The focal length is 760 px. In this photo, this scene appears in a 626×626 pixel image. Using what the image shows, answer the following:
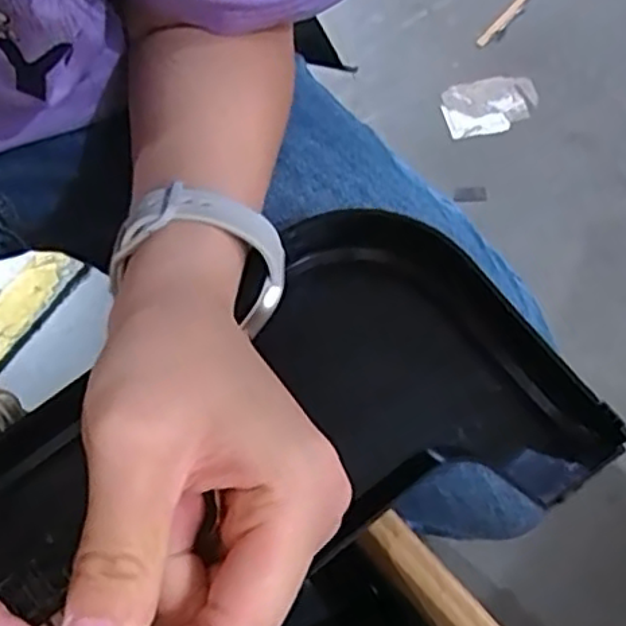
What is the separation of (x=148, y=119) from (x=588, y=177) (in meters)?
0.562

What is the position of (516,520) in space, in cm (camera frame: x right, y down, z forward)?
(12.3, 12.5, 45.1)

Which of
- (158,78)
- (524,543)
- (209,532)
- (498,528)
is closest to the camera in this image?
(209,532)

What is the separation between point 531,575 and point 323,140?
17.44 inches

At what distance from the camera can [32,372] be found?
2.366 ft

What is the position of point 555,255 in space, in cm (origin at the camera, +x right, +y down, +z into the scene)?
(24.3, -5.8, 75.7)

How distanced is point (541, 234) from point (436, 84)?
202mm

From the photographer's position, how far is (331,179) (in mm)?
434

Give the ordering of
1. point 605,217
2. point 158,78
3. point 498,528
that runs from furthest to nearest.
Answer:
1. point 605,217
2. point 498,528
3. point 158,78

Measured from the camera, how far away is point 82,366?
0.733 metres

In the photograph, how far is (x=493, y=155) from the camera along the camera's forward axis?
78.9cm

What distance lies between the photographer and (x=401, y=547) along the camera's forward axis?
0.373m

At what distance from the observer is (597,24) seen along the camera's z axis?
0.848 metres

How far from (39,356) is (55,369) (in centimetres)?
2.0

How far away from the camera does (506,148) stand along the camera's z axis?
78.9 centimetres

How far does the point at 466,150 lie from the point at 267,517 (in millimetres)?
677

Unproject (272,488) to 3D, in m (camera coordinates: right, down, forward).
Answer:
(-0.010, 0.042, 0.181)

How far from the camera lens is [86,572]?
174 millimetres

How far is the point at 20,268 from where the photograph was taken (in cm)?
74.4

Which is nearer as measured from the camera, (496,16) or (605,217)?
(605,217)

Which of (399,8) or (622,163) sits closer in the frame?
(622,163)

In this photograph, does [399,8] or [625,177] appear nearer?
[625,177]

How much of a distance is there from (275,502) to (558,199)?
2.165ft
